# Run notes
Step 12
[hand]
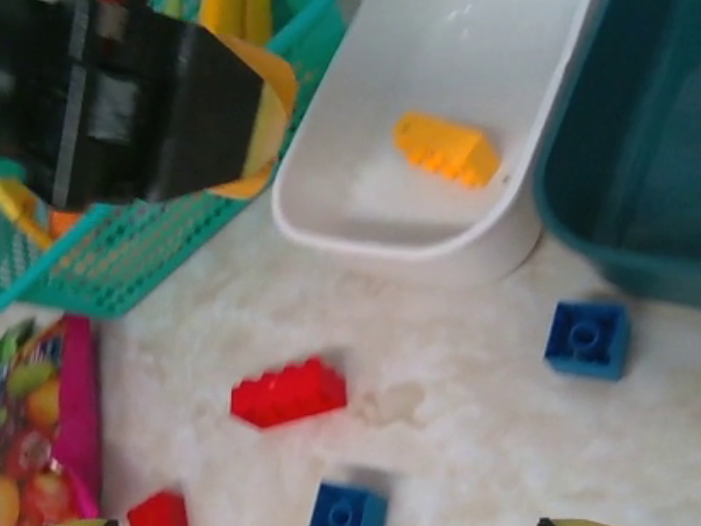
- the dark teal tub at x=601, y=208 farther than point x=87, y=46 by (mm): 178
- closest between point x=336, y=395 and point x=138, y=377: point x=336, y=395
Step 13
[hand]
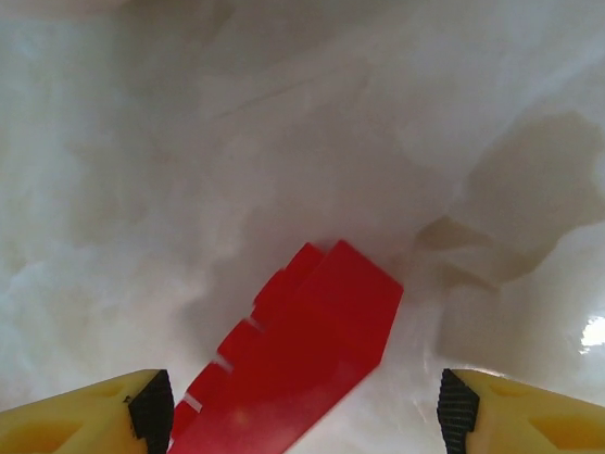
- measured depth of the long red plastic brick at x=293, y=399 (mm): 81
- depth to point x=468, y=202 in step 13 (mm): 90
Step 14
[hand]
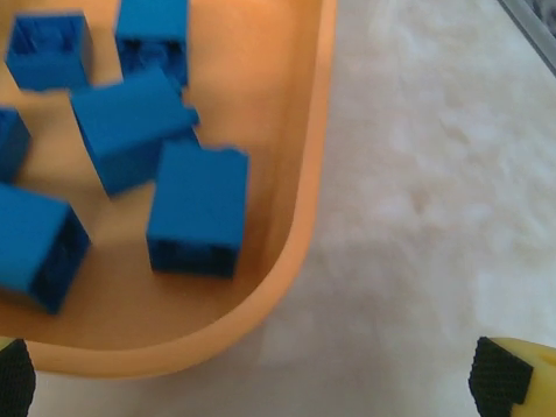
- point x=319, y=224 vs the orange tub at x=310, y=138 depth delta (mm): 66
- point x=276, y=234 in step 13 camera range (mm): 108
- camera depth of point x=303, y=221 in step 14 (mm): 118
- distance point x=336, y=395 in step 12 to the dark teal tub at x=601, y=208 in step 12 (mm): 178
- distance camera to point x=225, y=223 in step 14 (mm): 152
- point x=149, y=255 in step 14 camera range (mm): 160
